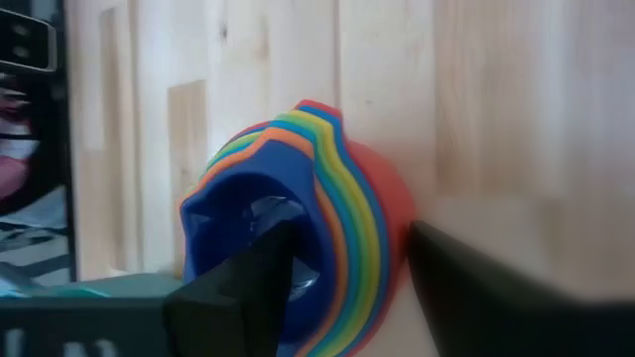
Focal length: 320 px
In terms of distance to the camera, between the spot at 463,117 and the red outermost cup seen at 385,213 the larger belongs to the spot at 463,117.
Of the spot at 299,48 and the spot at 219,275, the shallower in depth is the spot at 219,275.
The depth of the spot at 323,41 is fifteen centimetres.
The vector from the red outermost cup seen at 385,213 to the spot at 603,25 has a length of nine centimetres.
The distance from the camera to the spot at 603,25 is ten centimetres.
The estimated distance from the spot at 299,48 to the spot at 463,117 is eight centimetres.
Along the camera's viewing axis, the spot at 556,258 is eleven centimetres out.
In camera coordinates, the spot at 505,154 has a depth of twelve centimetres.
